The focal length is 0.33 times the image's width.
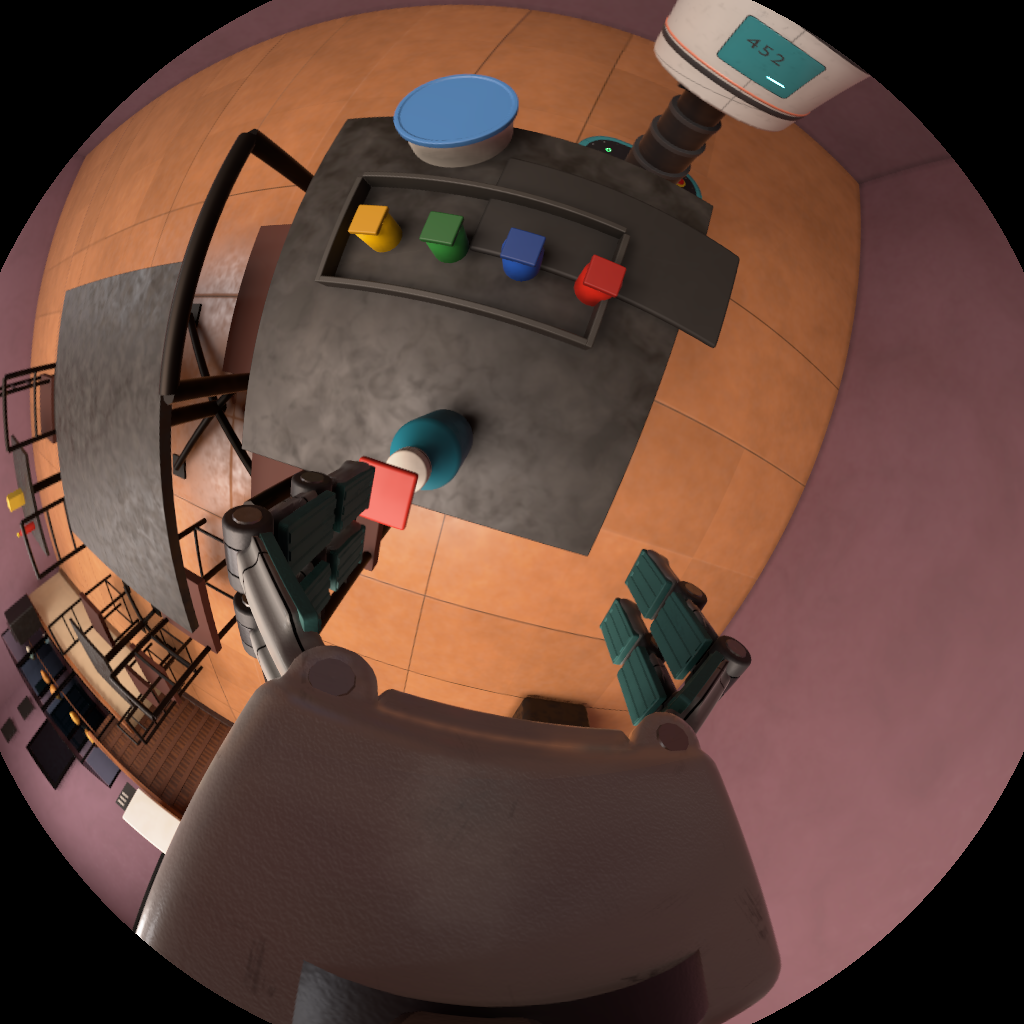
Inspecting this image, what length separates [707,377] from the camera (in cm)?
110.7

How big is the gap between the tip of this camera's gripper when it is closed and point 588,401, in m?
0.264

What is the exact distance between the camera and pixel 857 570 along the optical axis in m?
0.862

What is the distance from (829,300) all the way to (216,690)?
5117 millimetres

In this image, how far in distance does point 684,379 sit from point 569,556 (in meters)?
0.850

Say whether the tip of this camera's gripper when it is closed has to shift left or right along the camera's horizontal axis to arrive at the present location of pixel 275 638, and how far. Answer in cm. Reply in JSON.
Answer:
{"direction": "left", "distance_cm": 3.8}

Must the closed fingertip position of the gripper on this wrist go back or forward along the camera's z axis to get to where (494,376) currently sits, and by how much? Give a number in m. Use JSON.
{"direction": "forward", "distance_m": 0.195}

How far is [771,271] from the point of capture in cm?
90.2

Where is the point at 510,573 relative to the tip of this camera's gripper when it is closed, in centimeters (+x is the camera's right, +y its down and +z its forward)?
(0.0, 23.9, 127.1)

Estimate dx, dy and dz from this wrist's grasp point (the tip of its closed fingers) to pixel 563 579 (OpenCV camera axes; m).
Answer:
(0.227, 0.270, 1.284)

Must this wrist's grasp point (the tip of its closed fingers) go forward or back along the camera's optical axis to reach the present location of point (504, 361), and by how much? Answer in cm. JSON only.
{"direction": "forward", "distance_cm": 18.9}

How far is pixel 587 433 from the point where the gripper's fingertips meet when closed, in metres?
0.259

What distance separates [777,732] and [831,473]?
1.213 m

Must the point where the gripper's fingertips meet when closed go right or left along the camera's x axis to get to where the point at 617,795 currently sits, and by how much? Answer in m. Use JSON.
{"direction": "right", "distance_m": 0.021}

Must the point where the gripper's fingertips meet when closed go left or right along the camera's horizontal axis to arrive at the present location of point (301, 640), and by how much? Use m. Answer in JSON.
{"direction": "left", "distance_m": 0.034}

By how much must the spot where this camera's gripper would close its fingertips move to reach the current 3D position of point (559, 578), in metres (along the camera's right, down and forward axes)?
(0.209, 0.265, 1.282)

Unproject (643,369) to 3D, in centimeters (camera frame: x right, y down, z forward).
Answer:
(14.6, -15.9, 33.7)

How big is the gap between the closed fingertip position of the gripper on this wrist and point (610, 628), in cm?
6.4

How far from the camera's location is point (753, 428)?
117.4 cm

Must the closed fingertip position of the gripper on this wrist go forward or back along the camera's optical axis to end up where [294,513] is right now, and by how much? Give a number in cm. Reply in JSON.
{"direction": "back", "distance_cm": 6.7}
